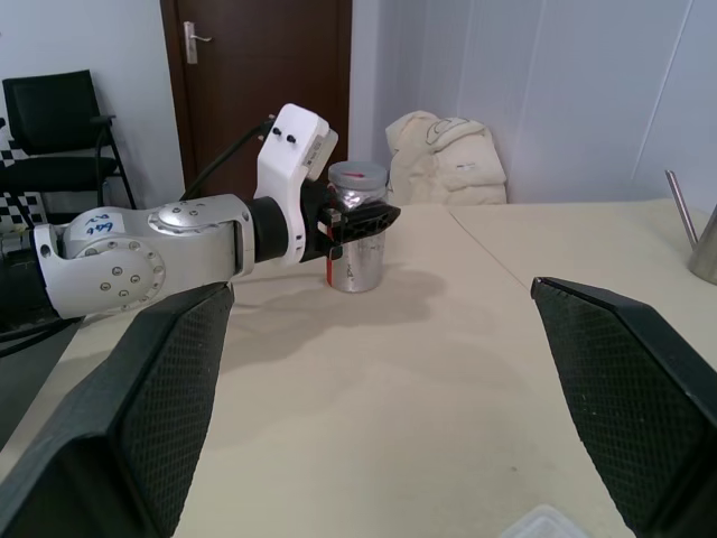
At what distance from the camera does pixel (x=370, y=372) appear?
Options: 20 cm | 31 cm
31 cm
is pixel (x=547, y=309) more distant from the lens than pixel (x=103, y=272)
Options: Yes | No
No
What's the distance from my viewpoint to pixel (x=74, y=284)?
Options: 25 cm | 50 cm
25 cm
